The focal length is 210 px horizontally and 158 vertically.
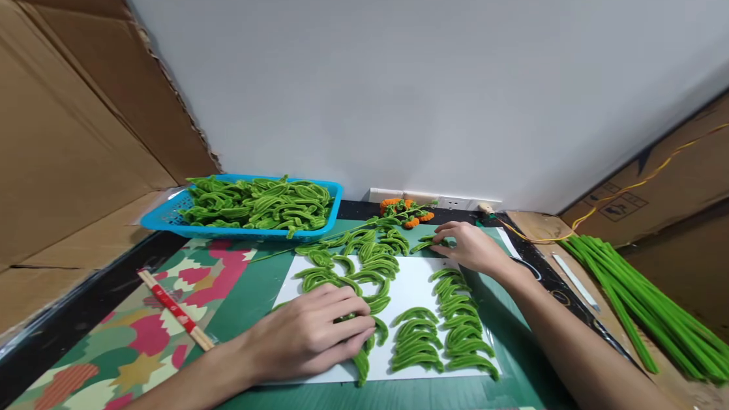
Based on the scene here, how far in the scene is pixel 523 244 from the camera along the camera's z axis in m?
0.429

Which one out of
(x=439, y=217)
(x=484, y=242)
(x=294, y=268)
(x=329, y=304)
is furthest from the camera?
(x=439, y=217)

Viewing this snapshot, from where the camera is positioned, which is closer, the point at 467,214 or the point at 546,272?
the point at 546,272

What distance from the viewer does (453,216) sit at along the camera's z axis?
1.685 ft

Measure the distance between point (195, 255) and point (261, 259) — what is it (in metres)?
0.104

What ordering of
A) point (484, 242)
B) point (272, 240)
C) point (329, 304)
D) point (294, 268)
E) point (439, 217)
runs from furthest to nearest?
point (439, 217) → point (272, 240) → point (294, 268) → point (484, 242) → point (329, 304)

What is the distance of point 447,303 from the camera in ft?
0.949

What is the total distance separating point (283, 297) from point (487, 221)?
0.492 m

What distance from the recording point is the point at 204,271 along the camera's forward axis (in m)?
0.345

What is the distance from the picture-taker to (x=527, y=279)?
0.822ft

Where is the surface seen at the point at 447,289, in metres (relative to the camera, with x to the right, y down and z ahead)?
(0.131, 0.178, 0.308)

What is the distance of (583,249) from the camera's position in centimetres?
39.0

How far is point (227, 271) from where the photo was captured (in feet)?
1.135

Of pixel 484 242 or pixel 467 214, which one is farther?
pixel 467 214

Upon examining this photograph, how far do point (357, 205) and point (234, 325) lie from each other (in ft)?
1.182

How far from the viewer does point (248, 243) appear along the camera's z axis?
0.400 m

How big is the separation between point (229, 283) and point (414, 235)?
33.1 centimetres

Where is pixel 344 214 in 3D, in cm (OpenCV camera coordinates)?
(-4.8, 3.1, 53.1)

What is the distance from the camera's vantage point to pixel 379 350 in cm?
24.9

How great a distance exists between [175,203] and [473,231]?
52.4 cm

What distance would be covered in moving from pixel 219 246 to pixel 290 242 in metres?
0.114

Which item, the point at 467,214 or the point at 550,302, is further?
the point at 467,214

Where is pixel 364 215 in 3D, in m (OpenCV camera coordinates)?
(0.002, 0.035, 0.536)
